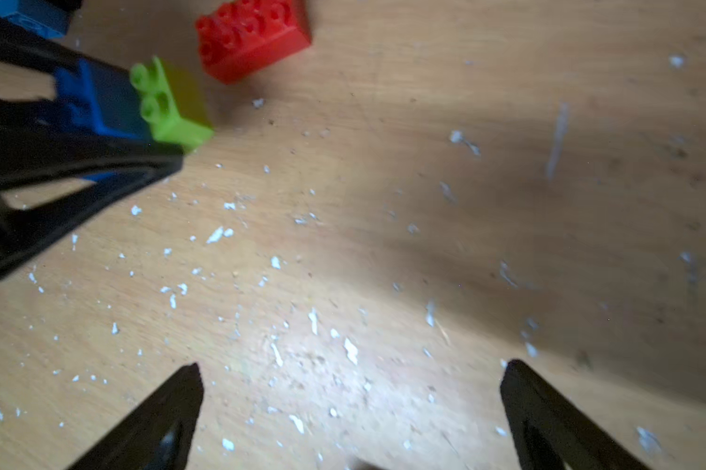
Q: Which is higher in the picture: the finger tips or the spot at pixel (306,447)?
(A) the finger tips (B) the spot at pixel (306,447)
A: (A)
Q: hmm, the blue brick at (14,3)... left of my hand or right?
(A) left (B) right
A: (A)
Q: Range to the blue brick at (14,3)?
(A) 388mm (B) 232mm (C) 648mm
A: (B)
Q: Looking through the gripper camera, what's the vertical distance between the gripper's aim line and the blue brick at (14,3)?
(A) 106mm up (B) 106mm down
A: (A)
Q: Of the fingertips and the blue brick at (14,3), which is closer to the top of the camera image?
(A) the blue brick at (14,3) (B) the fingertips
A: (A)
